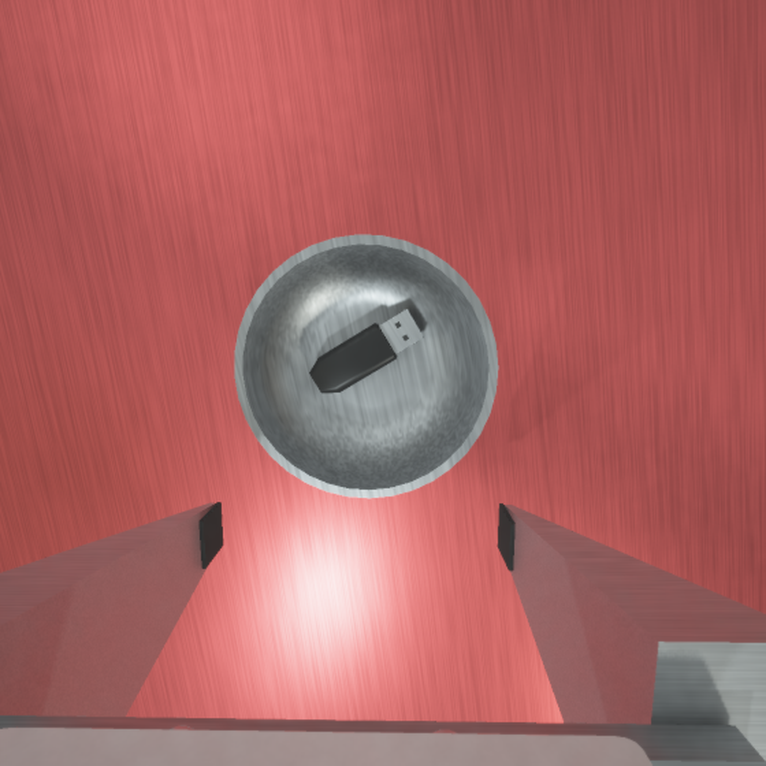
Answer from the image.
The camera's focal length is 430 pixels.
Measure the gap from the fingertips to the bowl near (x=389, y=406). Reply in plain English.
Straight-line range from the fingertips to the bowl near (x=389, y=406): 0.046 m.
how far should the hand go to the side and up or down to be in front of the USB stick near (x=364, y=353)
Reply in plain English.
Depth aside, aligning with the USB stick near (x=364, y=353) needs a move of 0.001 m right and 0.054 m up.
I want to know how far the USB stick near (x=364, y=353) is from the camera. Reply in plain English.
From the lens, the USB stick near (x=364, y=353) is about 0.154 m away.
